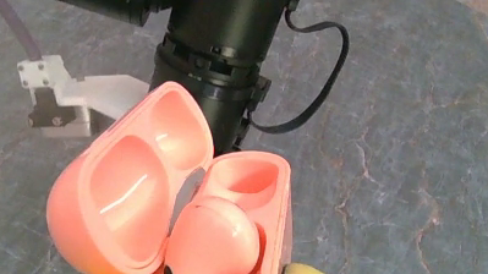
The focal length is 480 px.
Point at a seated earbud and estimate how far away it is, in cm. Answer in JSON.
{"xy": [214, 239], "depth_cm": 7.3}
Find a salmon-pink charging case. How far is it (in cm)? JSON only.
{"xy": [110, 202], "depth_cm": 7.9}
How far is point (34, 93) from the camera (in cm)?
27.8
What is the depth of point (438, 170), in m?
0.43
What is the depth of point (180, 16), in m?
0.25
